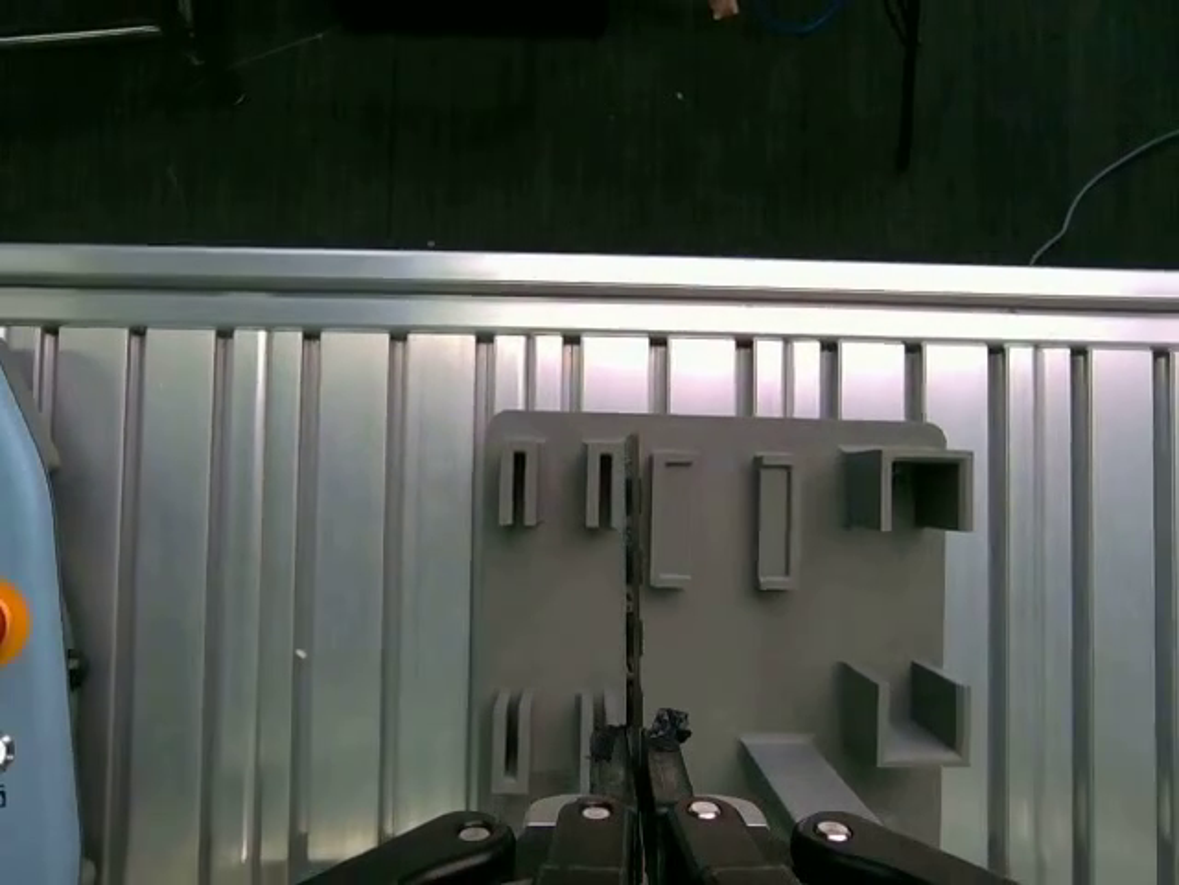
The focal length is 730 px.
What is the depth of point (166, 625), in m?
0.324
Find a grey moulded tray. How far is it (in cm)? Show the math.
Pixel: (796, 576)
Endpoints: (473, 618), (941, 631)
Span in pixels = sqrt((941 - 473)^2 + (631 - 618)^2) = 468 px
Physical span: about 21.0 cm
Depth = focal length * physical span / span in pixels = 730 * 21.0 / 468 = 32.8 cm
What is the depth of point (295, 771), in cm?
32.3
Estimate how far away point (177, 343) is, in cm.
32.8
